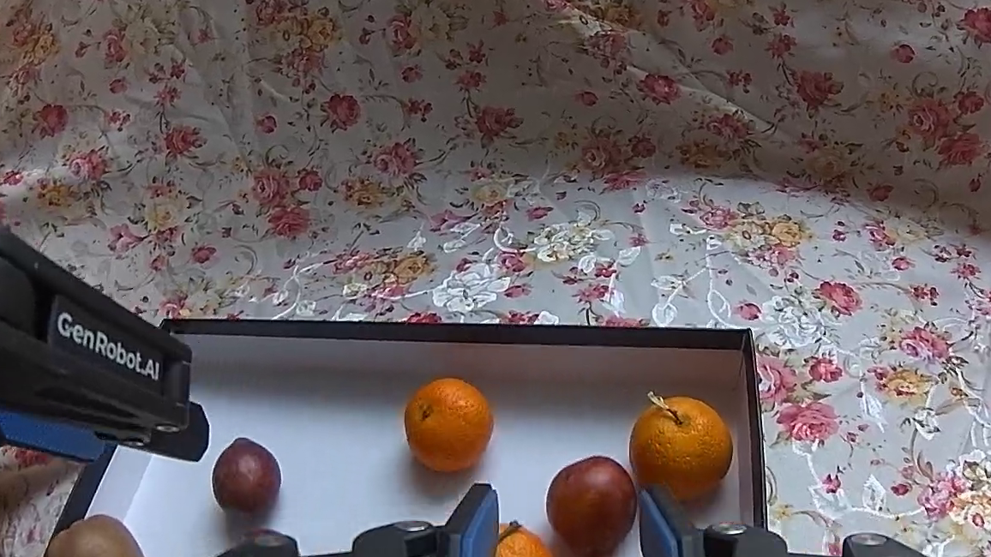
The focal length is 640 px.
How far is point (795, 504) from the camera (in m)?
0.261
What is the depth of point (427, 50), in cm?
41.7
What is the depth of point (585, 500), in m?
0.243
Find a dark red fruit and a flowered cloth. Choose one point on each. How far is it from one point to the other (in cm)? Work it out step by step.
Dark red fruit: pixel (591, 506), depth ≈ 24.2 cm
Flowered cloth: pixel (555, 122), depth ≈ 44.8 cm
Gap across the image ≈ 22.4 cm
Depth gap = 44.8 − 24.2 = 20.6 cm
Straight-line distance = √(gap across the image² + depth gap²) = √(22.4² + 20.6²) = 30.4 cm
